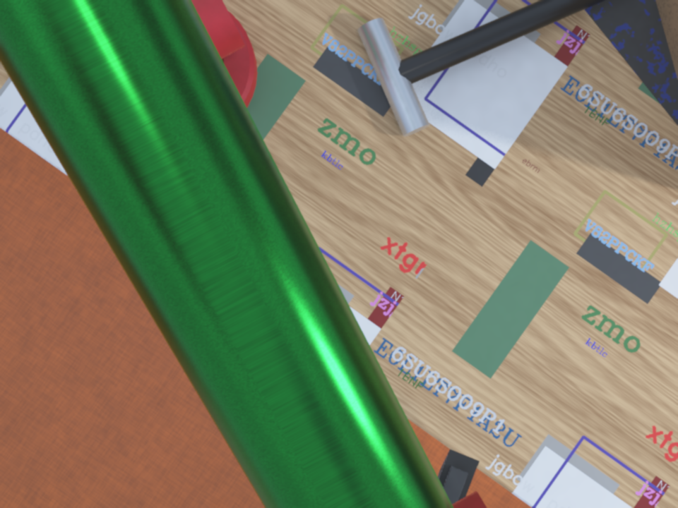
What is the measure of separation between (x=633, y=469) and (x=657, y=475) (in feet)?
0.079

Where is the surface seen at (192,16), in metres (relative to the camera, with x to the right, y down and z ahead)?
(-0.056, -0.092, 0.339)

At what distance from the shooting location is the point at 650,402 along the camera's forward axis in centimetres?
84.0

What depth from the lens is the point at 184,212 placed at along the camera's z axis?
13.01 inches

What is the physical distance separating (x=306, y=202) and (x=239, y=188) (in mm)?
508

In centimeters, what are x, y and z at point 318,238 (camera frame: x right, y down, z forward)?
(-2.0, -1.5, 84.4)

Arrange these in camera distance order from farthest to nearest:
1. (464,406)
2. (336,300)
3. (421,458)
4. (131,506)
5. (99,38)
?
(131,506), (464,406), (421,458), (336,300), (99,38)

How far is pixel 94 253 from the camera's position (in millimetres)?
1691

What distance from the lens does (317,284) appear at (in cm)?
36.1

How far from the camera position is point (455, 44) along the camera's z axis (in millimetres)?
823

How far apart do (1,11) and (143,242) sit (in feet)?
0.315

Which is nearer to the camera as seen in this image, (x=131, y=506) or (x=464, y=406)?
(x=464, y=406)

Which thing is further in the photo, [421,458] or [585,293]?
[585,293]

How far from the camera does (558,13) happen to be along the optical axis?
0.826 metres

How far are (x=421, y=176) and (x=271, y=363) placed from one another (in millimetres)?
521

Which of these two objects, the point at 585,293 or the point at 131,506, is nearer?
the point at 585,293

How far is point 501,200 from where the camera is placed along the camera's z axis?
0.845 m

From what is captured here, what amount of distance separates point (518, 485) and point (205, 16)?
1.690 ft

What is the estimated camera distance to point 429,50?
0.826 metres

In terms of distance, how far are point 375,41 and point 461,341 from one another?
295 millimetres

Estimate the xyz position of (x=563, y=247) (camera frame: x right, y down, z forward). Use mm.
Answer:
(216, -6, 844)

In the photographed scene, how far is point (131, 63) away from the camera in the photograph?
1.034 ft

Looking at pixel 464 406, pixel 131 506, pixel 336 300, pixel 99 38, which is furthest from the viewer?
pixel 131 506
